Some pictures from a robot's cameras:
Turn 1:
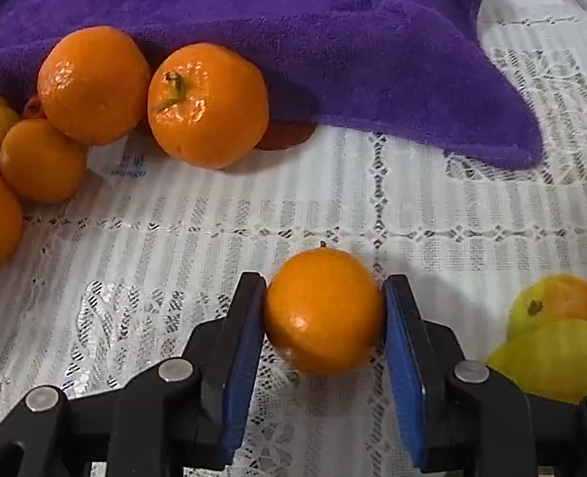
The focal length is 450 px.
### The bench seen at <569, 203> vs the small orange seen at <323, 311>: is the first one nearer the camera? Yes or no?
No.

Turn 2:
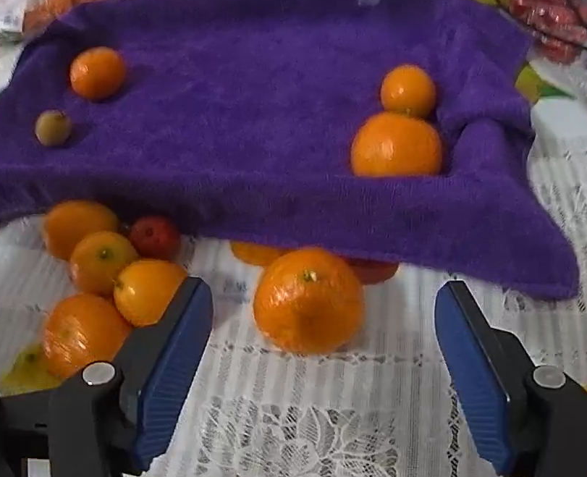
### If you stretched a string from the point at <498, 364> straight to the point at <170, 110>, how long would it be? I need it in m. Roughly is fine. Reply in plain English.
Around 0.26 m.

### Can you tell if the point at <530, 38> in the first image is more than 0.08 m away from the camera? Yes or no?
Yes.

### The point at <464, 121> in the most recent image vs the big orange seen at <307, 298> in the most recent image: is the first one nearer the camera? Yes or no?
No.

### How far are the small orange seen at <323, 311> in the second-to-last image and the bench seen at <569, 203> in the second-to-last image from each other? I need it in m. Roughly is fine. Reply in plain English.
It comes to 0.10 m.

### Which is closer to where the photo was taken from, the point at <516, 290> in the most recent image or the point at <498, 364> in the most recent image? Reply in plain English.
The point at <498, 364> in the most recent image is nearer the lens.

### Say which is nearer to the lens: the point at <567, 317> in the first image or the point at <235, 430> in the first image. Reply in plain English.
The point at <235, 430> in the first image, I think.

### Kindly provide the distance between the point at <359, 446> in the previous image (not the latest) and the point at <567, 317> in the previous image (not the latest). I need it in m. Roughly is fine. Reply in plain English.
Close to 0.07 m.

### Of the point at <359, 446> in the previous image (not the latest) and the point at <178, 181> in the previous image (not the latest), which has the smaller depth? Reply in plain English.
The point at <359, 446> in the previous image (not the latest) is nearer.

